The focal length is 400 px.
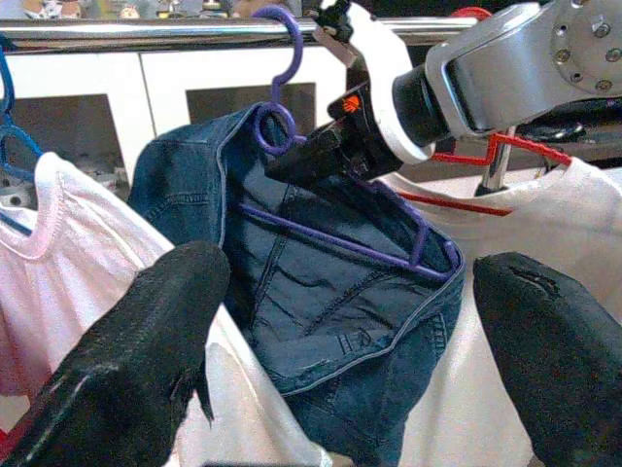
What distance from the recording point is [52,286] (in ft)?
0.975

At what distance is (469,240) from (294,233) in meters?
0.163

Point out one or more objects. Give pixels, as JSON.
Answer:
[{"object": "purple hanger", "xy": [340, 244]}]

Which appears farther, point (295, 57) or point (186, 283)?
point (295, 57)

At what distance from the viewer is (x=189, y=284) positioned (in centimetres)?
7.8

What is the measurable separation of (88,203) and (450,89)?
21.6 centimetres

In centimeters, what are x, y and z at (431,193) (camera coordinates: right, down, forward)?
(10.1, -3.6, 33.8)

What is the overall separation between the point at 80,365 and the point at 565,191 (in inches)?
14.79

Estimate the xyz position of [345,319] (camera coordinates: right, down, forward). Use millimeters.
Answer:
(27, 71, 330)

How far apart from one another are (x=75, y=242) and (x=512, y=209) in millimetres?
348

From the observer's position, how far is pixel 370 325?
0.321 meters

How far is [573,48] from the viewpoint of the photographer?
6.59 inches

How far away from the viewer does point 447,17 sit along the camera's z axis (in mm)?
302

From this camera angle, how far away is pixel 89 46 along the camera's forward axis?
9.41 inches

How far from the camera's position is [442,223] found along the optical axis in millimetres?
358

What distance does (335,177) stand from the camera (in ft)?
0.990

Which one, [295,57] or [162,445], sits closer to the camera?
[162,445]

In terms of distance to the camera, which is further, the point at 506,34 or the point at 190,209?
the point at 190,209
